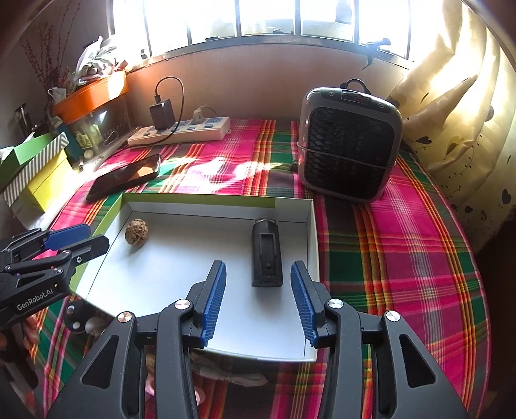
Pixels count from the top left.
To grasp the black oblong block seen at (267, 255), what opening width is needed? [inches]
1.0

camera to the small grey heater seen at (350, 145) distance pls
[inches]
7.2

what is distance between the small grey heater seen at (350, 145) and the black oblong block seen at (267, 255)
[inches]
5.5

